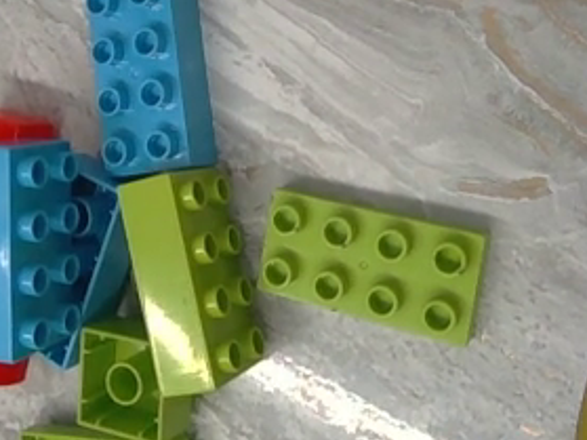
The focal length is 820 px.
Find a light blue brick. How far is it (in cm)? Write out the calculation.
Pixel: (154, 104)
Edges: (96, 77), (205, 64)
Span in pixels = √((205 - 96)² + (77 - 64)²) = 110 px
Real span ≈ 3.6 cm
Distance from the camera = focal length · real span / span in pixels = 820 · 3.6 / 110 = 26.8 cm
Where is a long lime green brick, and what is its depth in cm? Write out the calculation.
Pixel: (396, 272)
Edges: (267, 242), (476, 290)
Span in pixels = √((476 - 267)² + (290 - 242)²) = 214 px
Real span ≈ 6.2 cm
Distance from the camera = focal length · real span / span in pixels = 820 · 6.2 / 214 = 23.8 cm
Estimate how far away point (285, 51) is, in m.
0.259
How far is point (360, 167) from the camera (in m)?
0.247
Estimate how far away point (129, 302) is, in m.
0.281
